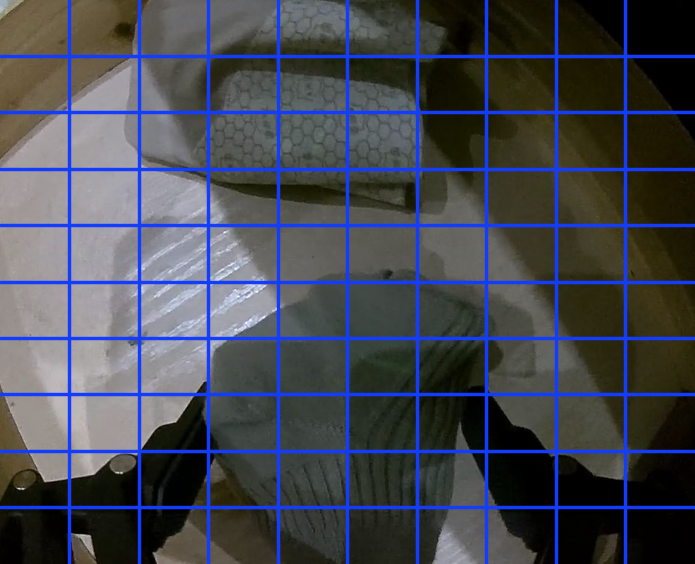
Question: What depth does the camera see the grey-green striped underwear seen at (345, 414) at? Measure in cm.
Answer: 8.9 centimetres

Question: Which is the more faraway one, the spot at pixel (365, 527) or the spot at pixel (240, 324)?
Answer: The spot at pixel (240, 324)

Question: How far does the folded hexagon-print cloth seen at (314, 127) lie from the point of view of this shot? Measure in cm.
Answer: 10.6 centimetres

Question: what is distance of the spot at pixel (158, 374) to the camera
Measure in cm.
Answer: 11.7 centimetres

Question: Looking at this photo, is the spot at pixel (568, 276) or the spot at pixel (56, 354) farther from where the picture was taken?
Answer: The spot at pixel (568, 276)

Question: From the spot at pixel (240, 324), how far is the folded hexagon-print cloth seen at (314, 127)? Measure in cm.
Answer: 6.8 centimetres

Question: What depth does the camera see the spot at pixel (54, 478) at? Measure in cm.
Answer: 10.2 centimetres

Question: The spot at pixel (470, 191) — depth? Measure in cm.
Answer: 13.9 centimetres

